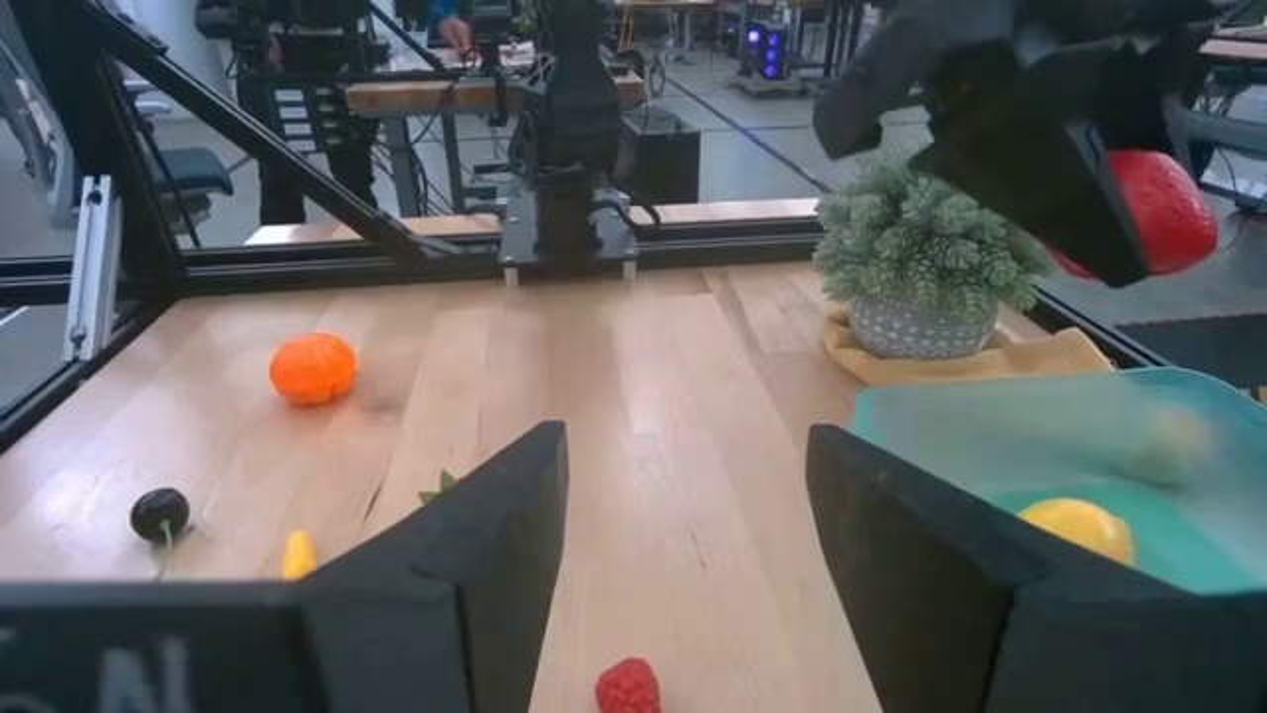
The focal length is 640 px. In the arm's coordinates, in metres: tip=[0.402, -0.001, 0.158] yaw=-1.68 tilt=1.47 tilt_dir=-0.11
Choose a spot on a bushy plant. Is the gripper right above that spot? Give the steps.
Bushy plant: at (921, 250)
Going straight down, the gripper lands: below the image
Error right in the image ~ 0.160 m
Error up in the image ~ 0.280 m
Image right, in the arm's axes = (cos(yaw), sin(yaw)) = (cos(-1.68), sin(-1.68)) = (-0.109, -0.994)
Image up, in the arm's axes = (-sin(yaw), cos(yaw)) = (0.994, -0.109)
Move = error right * image right + error up * image up = 0.160 * (-0.109, -0.994) + 0.280 * (0.994, -0.109) = (0.261, -0.190) m
Target = tip + move = (0.402, -0.001) + (0.261, -0.190) = (0.663, -0.191) m
Length of the move = sqrt(0.261**2 + (-0.190)**2) = 0.323 m
Lined up (within 0.02 m)? 0.323 >= 0.02, so no
